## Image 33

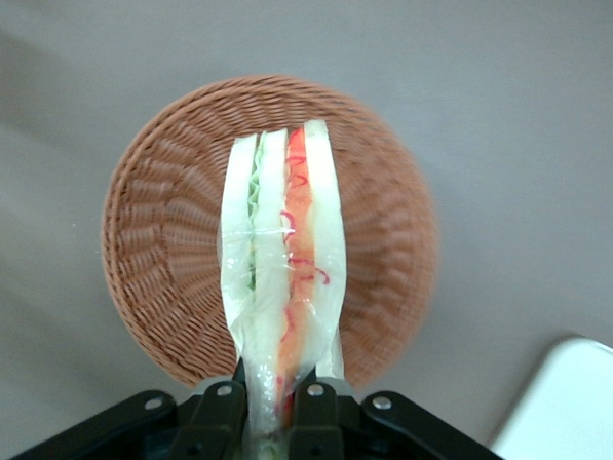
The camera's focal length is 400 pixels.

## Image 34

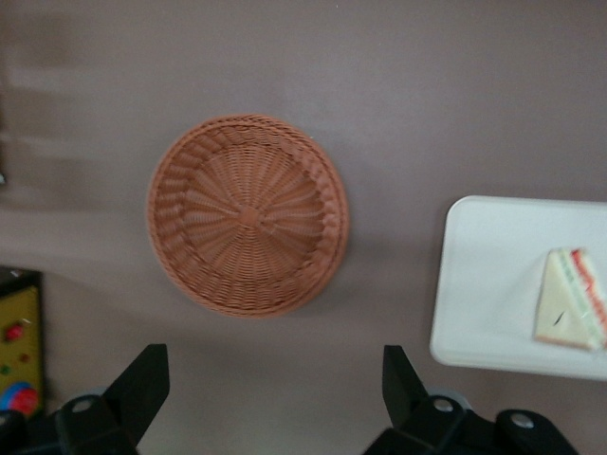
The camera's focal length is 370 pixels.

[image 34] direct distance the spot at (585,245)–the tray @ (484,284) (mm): 152
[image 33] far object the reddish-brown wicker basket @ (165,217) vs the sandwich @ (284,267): reddish-brown wicker basket
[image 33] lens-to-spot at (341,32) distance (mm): 366
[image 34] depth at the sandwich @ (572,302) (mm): 524
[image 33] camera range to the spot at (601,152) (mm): 359
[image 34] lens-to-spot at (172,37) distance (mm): 543
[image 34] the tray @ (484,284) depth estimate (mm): 558
